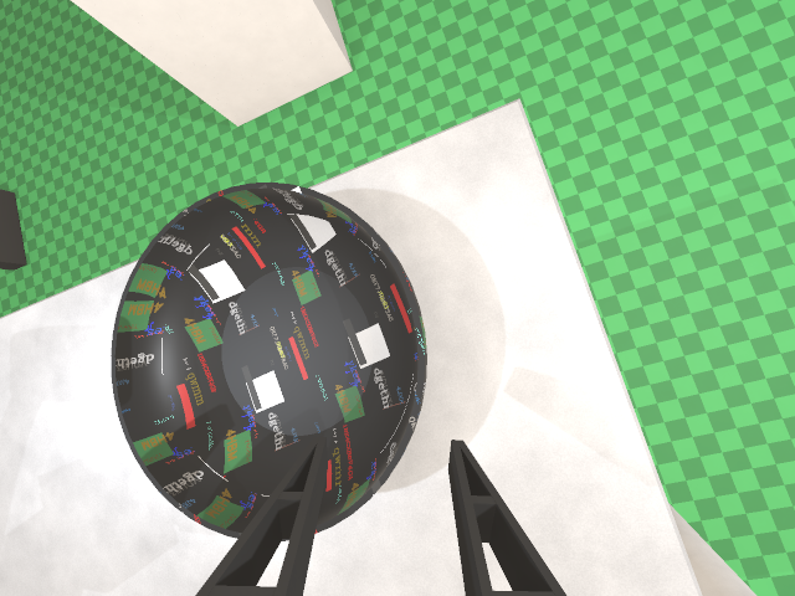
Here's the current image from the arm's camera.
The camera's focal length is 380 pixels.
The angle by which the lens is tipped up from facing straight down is 15°.
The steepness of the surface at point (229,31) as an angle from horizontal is 90°.
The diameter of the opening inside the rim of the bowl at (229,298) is 15.4 centimetres.
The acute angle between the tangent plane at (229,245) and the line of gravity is 49°.
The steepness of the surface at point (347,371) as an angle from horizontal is 0°.
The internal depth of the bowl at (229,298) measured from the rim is 3.8 centimetres.
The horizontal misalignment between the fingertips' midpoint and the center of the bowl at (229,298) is 7.8 centimetres.
